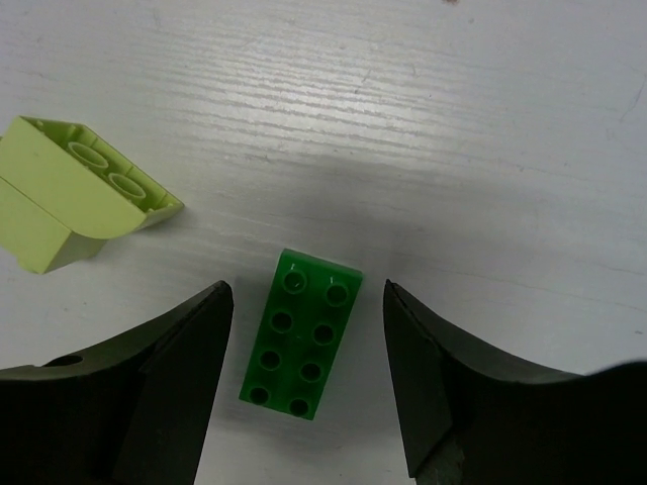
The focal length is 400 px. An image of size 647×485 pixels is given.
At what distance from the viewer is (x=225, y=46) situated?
139 mm

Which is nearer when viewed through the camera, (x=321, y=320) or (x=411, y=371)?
(x=411, y=371)

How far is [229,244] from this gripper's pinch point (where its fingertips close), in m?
0.035

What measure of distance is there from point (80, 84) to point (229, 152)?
0.059m

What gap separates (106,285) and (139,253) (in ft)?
0.065

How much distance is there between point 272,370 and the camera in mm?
149

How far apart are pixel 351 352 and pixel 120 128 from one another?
0.123 metres

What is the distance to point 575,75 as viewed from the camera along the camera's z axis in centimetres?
13.8

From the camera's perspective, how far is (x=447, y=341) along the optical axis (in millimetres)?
91

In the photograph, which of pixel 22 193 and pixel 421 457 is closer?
pixel 421 457

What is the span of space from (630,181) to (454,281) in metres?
0.074

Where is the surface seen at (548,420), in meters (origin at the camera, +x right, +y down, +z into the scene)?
(0.028, 0.021, 0.048)

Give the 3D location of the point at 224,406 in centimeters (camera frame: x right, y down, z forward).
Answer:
(-4.2, 6.8, 16.8)

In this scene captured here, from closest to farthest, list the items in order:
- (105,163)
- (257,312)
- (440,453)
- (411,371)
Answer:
(440,453) < (411,371) < (105,163) < (257,312)

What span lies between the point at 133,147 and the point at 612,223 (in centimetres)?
18.3

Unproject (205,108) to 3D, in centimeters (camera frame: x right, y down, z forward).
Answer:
(-4.3, -5.1, 14.3)

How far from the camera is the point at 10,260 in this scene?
0.157 m

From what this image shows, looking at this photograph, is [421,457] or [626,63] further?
[626,63]

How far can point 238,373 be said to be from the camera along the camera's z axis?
0.540ft

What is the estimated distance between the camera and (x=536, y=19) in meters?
0.135

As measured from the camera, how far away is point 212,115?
0.471 ft

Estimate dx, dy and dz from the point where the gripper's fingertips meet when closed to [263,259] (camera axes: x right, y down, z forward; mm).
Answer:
(-17, -12, 5)

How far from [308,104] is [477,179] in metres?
0.068

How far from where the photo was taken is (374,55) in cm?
13.8

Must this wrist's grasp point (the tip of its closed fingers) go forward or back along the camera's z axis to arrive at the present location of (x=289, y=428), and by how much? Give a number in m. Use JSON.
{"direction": "forward", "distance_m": 0.020}

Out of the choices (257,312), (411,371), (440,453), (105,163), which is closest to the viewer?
(440,453)

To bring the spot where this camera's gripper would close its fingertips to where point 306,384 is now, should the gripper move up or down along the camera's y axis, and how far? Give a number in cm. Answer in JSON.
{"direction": "down", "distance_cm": 3.6}
